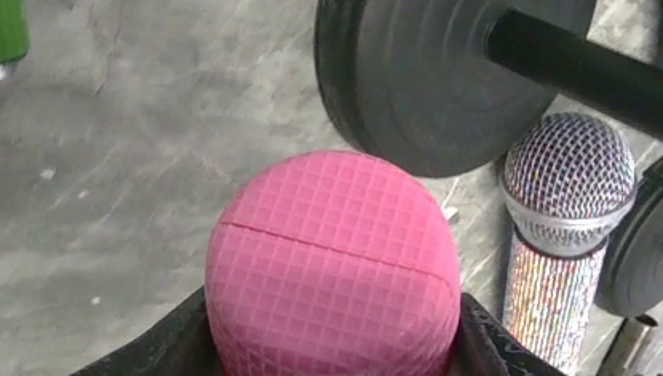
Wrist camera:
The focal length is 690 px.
How far away does the spot at (202, 127) sit from the point where this was shot, in centimetres? Number only.
Answer:
19.4
What's the distance from my viewpoint to the spot at (419, 164), in centimetres? Number only.
Answer:
23.1
Could you estimate how much farther the spot at (641, 304) is from the camera than the spot at (520, 108), in centimetres? Number only.
Answer:
16.3
I need to know: is the spot at (433, 333) nearer the camera than the spot at (205, 124) is? Yes or no?
Answer:
yes
Give the 3D distance separating the spot at (433, 333) and the spot at (419, 164). (Unit: centimetres) Number only.
Answer:
13.3
Find the distance between the spot at (240, 319) and the camera. (Unit: centimetres) Number only.
Answer:
10.5
